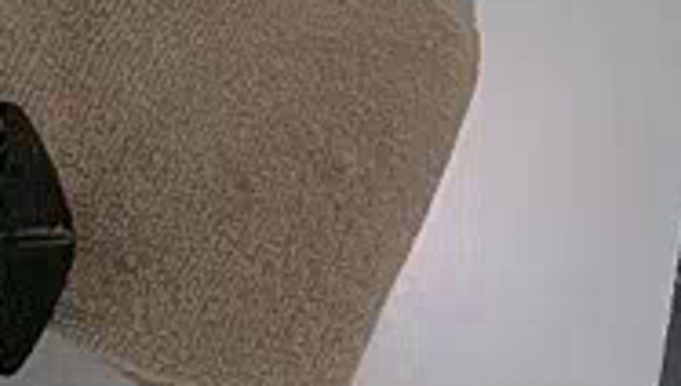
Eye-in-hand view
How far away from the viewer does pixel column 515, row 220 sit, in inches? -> 13.3
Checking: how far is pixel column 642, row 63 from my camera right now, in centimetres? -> 42.6
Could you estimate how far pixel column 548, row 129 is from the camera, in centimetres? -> 36.5
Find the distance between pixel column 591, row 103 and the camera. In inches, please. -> 15.4
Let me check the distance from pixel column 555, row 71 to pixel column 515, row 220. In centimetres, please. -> 8.4
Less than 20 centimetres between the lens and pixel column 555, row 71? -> no
